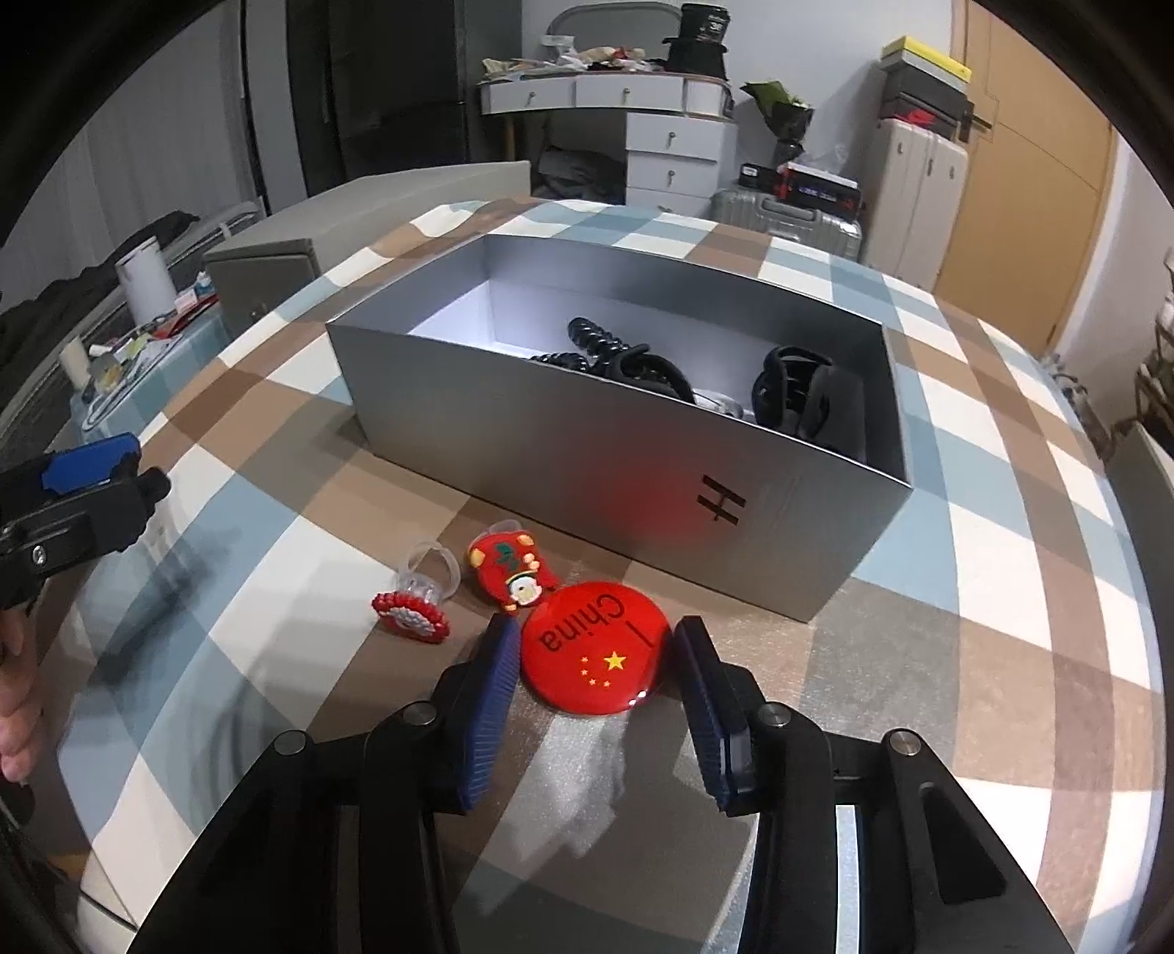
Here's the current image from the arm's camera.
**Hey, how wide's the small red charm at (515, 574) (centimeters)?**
Somewhere near 1.9 cm.

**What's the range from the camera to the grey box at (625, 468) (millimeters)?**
Approximately 117 mm.

